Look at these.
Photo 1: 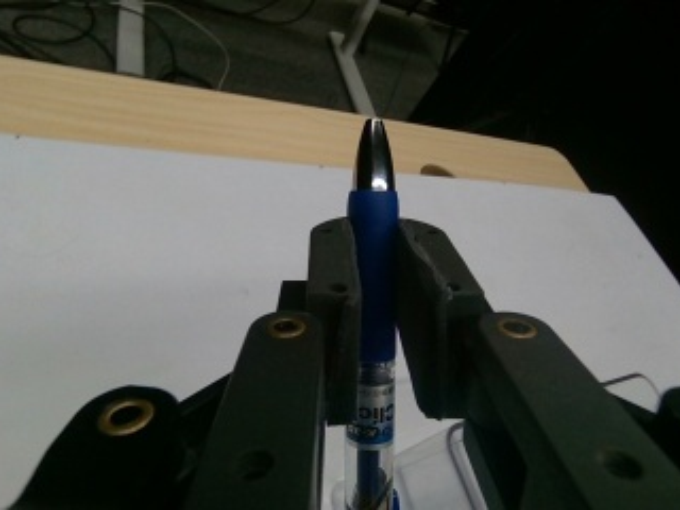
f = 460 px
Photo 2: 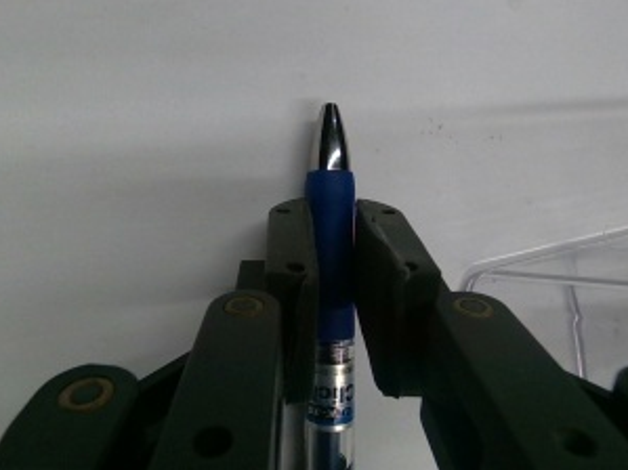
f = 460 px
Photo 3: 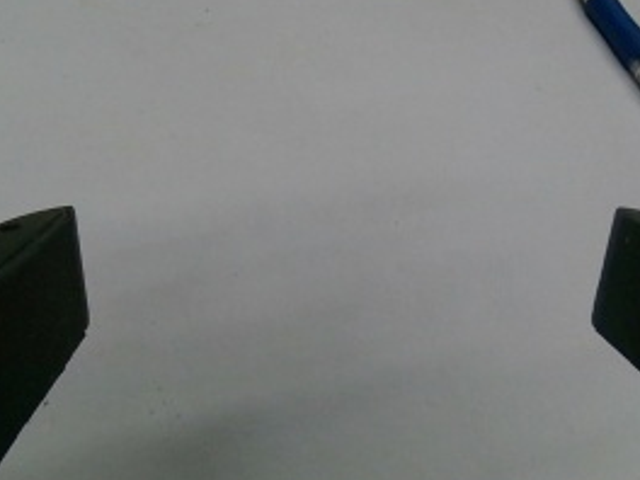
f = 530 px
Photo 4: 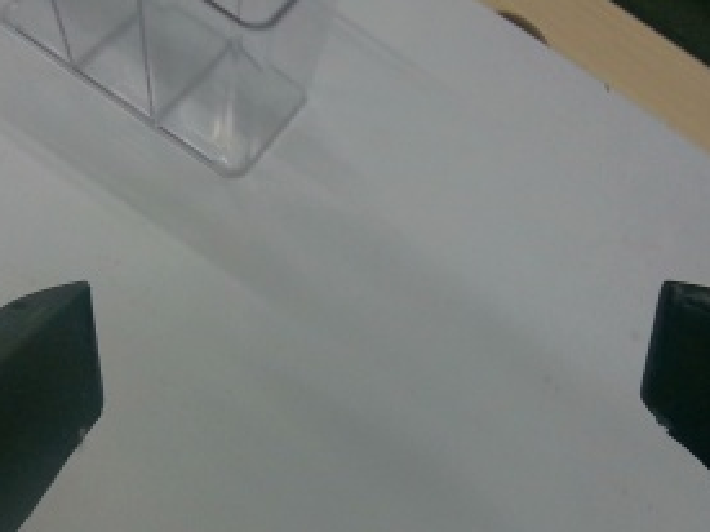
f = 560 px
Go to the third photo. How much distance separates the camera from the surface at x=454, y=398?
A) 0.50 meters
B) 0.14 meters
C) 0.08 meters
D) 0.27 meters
B
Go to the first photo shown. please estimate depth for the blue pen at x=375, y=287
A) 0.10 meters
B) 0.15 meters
A
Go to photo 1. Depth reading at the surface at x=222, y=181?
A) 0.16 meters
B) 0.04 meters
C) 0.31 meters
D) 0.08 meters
C
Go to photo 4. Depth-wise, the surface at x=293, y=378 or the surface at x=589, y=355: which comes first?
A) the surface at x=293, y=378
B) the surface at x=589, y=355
A
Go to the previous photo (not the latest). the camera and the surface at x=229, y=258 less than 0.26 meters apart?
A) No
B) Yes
B
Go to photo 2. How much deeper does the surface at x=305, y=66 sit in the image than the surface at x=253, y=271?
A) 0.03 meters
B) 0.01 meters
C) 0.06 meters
A
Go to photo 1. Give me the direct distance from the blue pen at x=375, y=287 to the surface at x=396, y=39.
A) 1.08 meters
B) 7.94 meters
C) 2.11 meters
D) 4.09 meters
C
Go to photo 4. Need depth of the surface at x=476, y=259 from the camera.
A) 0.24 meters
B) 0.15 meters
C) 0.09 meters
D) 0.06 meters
A
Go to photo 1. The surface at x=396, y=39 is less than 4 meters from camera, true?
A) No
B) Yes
B
